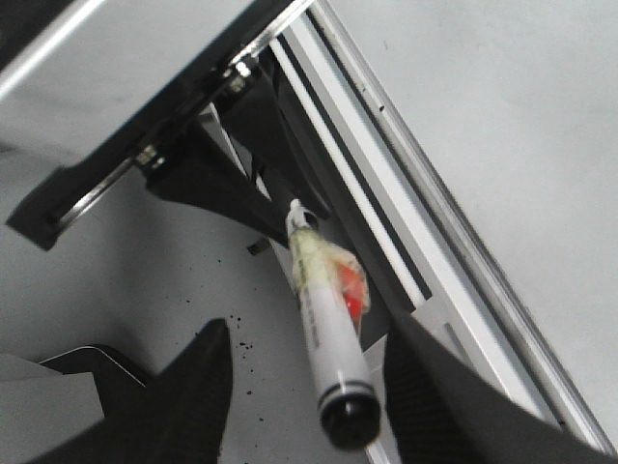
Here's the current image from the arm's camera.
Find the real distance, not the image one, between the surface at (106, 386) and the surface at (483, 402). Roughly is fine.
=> About 86 cm.
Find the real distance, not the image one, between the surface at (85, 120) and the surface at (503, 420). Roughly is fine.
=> About 9 cm.
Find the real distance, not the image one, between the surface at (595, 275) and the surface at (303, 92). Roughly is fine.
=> About 30 cm.
